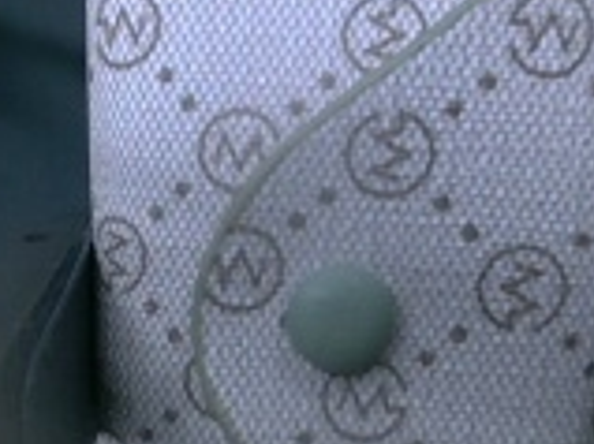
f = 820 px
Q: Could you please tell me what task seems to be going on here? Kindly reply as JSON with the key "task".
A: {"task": "unclear, possibly inspecting or handling a small round item on a patterned surface"}
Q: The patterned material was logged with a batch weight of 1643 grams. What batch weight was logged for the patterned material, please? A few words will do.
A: 1643 grams
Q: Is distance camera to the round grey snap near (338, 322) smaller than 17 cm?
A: yes
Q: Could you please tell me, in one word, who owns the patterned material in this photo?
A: Unknown
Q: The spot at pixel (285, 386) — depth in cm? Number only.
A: 8.1
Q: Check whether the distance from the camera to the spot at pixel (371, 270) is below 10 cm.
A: yes
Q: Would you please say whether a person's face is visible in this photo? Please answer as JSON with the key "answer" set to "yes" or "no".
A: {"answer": "no"}
